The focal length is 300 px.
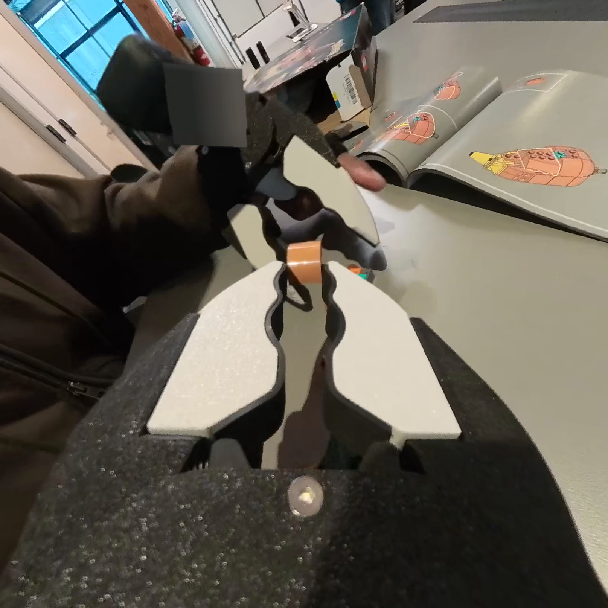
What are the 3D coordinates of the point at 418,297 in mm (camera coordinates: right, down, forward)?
(74, -5, 196)

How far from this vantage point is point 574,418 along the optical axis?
0.127 m

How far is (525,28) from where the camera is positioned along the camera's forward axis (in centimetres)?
32.9

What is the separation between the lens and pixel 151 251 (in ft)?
1.126

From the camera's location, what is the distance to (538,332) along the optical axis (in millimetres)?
151

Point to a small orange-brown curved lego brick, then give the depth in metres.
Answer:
(304, 263), 0.141 metres

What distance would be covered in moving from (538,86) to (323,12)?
566.5cm

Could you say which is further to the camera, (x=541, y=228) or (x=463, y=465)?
(x=541, y=228)

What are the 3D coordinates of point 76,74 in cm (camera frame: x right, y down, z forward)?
(-304.6, -308.6, 387.3)

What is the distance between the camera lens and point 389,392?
0.073 metres

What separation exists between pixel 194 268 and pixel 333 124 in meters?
0.290

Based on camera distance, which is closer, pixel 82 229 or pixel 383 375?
pixel 383 375

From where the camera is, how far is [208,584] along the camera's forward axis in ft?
0.143

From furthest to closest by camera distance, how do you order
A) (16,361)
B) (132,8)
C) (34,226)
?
(132,8) > (34,226) > (16,361)

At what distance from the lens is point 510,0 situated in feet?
1.296

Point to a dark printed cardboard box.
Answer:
(308,60)

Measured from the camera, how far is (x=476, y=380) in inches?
3.04

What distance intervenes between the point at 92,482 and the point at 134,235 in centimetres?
33.0

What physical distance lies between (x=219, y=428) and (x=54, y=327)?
295 mm
